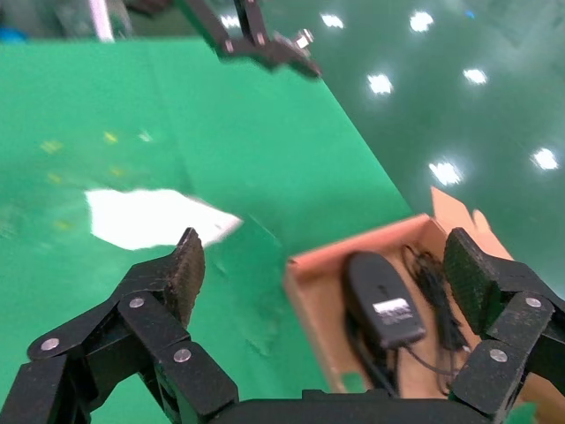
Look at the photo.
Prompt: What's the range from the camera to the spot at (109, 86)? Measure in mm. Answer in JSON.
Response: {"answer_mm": 563}

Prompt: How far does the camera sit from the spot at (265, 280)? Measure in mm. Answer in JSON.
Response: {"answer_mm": 400}

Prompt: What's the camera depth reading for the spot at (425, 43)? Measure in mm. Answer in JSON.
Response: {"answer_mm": 2086}

